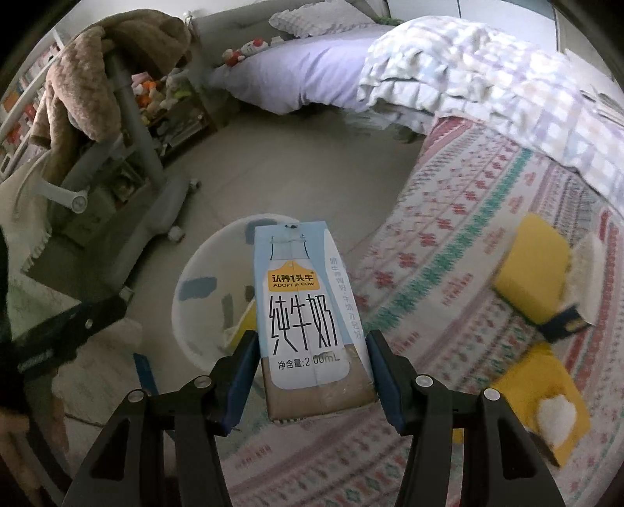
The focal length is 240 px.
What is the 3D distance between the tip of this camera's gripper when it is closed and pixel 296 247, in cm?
5.3

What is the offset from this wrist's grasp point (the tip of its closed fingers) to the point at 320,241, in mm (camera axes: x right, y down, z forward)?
(3, -56, 11)

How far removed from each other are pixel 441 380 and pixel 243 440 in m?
0.160

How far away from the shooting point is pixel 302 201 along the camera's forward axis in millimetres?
709

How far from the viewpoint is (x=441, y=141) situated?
0.252m

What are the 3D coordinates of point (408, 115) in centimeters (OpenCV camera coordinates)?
(19.6, -33.0, 39.4)

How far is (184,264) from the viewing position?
71.7 cm

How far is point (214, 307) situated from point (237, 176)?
742mm

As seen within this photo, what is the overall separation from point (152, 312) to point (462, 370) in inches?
32.63

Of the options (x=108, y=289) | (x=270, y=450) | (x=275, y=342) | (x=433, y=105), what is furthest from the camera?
(x=108, y=289)

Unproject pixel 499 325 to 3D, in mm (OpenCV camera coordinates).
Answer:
(146, 40, 144)

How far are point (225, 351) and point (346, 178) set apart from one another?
2.046ft

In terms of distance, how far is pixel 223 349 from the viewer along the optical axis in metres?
0.290

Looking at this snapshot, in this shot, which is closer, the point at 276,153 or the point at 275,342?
the point at 275,342

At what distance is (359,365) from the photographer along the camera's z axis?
9.5 cm

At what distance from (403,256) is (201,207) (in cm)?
86.5

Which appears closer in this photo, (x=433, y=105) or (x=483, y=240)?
(x=483, y=240)

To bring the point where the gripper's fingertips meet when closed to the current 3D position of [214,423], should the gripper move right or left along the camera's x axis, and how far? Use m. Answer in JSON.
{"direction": "left", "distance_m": 0.032}

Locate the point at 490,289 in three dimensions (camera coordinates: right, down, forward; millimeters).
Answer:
(145, 12, 159)

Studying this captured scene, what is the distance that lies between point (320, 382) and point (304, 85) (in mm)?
806

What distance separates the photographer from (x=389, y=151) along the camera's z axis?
737 mm

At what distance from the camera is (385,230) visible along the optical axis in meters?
0.213

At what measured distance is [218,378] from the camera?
77 millimetres

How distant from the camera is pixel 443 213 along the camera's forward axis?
0.204 m

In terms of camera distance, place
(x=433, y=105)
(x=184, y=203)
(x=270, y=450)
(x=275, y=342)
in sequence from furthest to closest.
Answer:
(x=184, y=203) → (x=433, y=105) → (x=270, y=450) → (x=275, y=342)

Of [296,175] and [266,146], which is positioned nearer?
[296,175]

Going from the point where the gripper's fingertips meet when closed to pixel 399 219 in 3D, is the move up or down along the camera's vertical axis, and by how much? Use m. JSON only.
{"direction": "up", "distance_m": 0.088}
